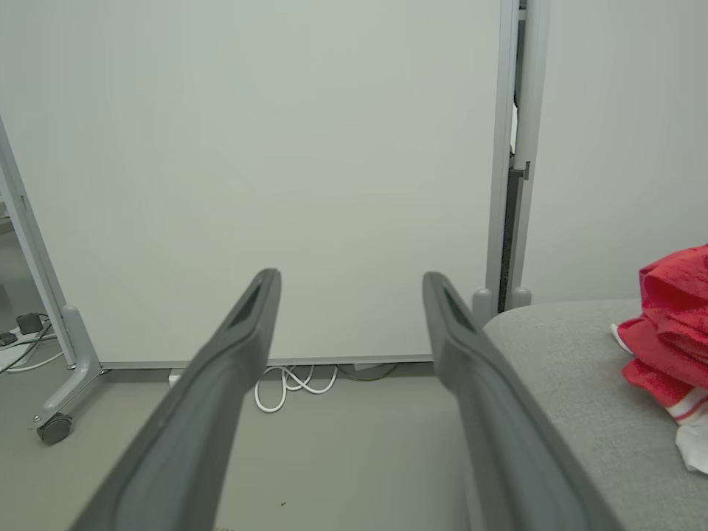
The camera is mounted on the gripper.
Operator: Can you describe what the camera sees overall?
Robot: Two grey gripper fingers reach toward large, pale upright panels standing on a smooth grey floor. Cables lie on the floor near the panels. On the right, a bundle of cloth rests on a grey padded surface.
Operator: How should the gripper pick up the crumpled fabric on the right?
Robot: Pinch a raised fold of the cloth from above and lift it slowly so it doesn't drag.
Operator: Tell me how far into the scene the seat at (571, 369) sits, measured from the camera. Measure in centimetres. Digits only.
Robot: 35.5
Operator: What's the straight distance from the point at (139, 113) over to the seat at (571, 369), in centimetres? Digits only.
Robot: 79.9
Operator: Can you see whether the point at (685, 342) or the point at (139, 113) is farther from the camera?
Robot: point at (139, 113)
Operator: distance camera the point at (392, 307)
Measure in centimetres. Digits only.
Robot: 79.5
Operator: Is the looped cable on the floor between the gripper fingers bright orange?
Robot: No, it's white.
